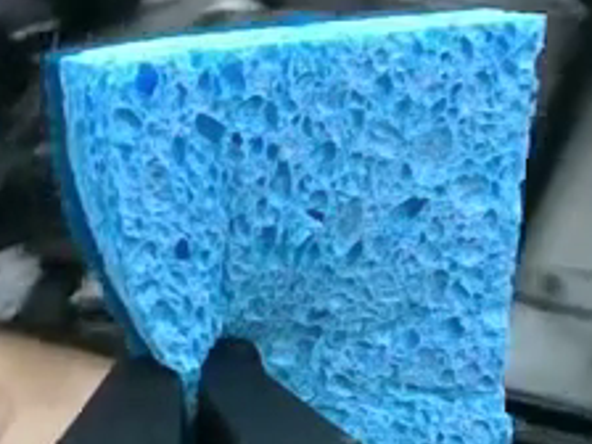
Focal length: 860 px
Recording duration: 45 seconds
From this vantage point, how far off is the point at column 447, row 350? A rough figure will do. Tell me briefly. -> 12 cm from the camera.
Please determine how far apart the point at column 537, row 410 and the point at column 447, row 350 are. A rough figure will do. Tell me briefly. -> Roughly 81 cm in a straight line.
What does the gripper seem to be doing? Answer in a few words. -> Holding up a sponge
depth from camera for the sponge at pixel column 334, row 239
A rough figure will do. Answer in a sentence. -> Its depth is about 11 cm.
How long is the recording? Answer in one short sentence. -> The recording is 45 seconds long.
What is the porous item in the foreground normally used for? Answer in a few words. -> Cleaning and wiping surfaces
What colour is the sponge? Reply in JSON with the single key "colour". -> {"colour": "blue"}
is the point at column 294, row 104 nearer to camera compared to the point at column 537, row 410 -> yes
